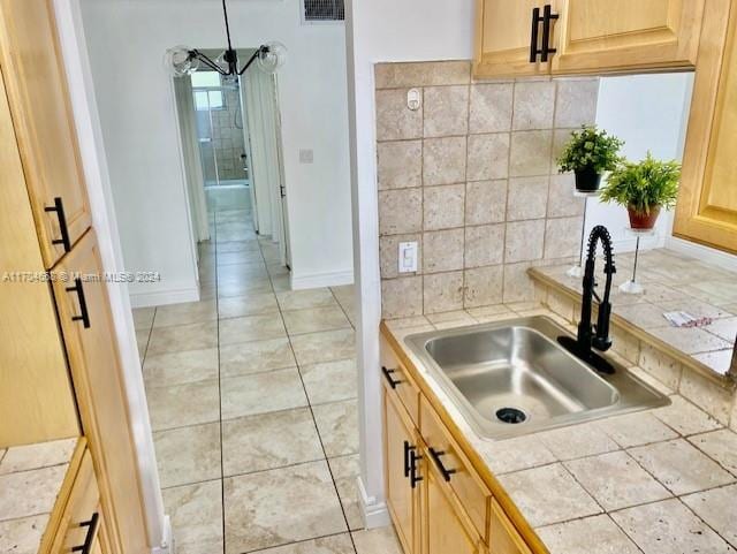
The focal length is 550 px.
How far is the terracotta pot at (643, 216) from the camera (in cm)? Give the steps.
Opposite edges: (627, 210), (660, 210)
Real size ≈ 11.0 cm
Size in pixels = 660 - 627 = 33 px
Distance from the camera = focal length × real size / size in pixels = 550 × 11.0 / 33 = 183.3 cm
